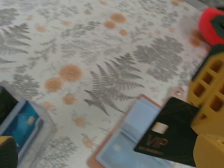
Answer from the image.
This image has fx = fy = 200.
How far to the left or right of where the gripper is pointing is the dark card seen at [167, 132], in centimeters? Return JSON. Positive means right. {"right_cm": 5.0}
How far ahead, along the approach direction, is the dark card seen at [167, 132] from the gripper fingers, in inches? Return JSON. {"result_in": 2.1}
